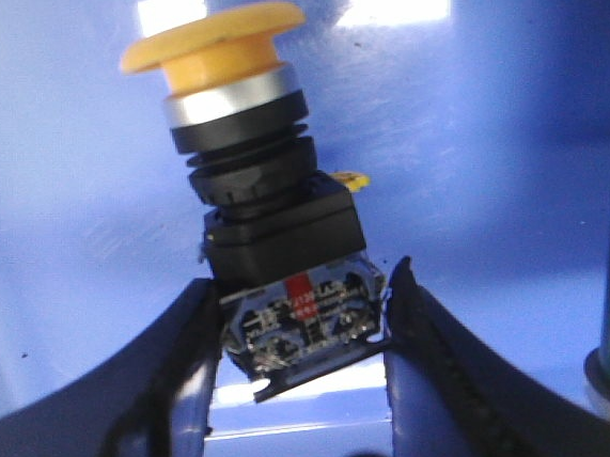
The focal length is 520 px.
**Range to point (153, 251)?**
16.7 centimetres

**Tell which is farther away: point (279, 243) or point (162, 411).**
Point (279, 243)

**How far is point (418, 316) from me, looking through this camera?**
10.2 centimetres

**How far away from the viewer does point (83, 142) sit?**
15.3 centimetres

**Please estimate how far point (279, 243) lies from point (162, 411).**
4.1 centimetres

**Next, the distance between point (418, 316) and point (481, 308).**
8.1 centimetres

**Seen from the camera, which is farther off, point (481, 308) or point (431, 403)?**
Point (481, 308)

